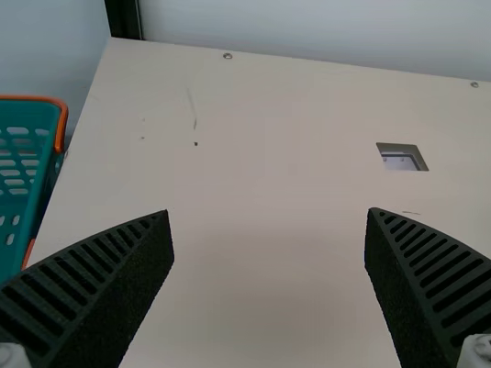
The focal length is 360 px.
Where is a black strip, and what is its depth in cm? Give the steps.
Pixel: (128, 20)
Edges: (108, 22), (139, 17)
Apparent span = √((139 − 108)² + (22 − 17)²) = 31 px
Actual span ≈ 4.3 cm
Distance from the camera = focal length × actual span ÷ apparent span = 360 × 4.3 ÷ 31 = 49.9 cm
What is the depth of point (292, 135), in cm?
44.8
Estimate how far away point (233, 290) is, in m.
0.30
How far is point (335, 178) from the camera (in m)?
0.41
